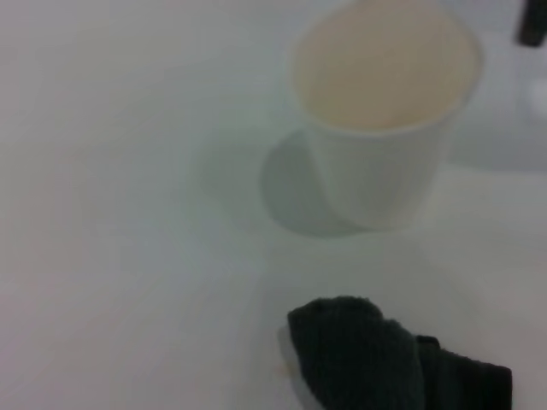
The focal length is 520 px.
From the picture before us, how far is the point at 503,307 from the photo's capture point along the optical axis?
21.9 centimetres

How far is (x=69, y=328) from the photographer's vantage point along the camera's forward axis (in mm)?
242

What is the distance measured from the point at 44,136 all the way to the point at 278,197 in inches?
5.92

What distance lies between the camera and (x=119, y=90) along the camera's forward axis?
325 millimetres

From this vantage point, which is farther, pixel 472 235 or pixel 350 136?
pixel 472 235

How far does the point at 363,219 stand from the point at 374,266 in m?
0.022

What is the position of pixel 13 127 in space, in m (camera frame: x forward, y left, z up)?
(0.320, 0.155, 0.049)

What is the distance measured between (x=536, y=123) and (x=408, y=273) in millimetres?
110

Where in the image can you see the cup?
(385, 111)

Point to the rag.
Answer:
[376,367]

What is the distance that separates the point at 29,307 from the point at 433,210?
0.198 m

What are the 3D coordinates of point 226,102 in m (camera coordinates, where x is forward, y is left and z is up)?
(0.307, 0.024, 0.062)

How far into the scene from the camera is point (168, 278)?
0.249 metres

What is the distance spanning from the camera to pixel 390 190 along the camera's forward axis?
0.691 ft

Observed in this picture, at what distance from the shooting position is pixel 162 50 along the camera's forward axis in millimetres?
340

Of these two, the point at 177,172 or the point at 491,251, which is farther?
the point at 177,172

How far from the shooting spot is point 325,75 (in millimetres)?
220

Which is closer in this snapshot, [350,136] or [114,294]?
[350,136]

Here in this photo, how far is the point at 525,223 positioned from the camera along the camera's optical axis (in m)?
0.239
